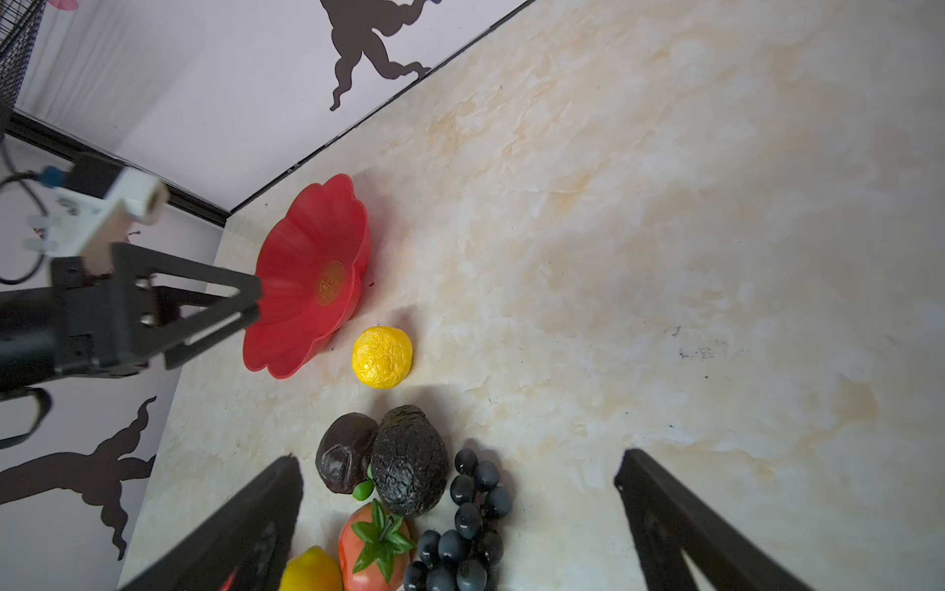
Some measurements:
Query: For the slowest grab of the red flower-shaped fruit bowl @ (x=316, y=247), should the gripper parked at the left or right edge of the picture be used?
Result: right
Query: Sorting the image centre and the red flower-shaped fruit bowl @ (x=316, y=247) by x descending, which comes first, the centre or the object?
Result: the centre
